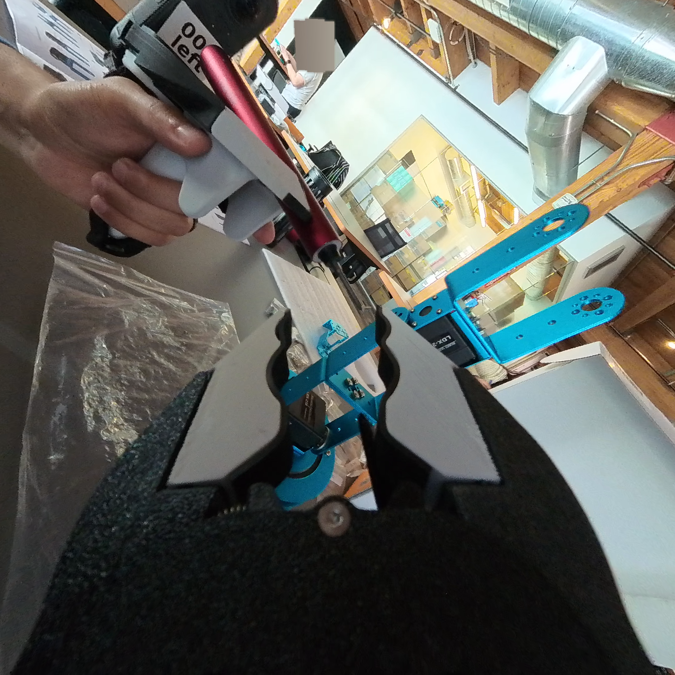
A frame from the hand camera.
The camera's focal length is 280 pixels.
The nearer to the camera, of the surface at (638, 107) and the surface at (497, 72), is the surface at (638, 107).
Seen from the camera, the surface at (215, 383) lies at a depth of 0.09 m.
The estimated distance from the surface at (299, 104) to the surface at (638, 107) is 3.23 m.
